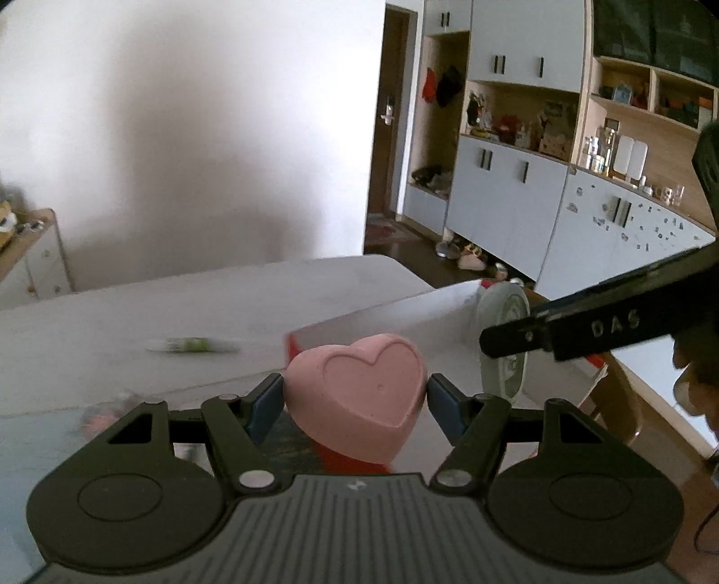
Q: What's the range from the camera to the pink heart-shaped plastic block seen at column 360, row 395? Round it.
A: 12cm.
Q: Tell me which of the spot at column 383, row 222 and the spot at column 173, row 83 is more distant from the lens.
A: The spot at column 383, row 222.
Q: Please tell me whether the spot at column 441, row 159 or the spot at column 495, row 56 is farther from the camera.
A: The spot at column 441, row 159.
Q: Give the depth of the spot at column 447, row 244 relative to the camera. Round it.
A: 278cm.
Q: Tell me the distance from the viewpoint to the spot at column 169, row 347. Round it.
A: 41cm.
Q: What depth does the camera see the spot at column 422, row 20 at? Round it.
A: 226cm.
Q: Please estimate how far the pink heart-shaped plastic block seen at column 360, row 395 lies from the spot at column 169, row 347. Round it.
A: 40cm.
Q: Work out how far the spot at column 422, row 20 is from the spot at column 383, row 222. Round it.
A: 207cm.
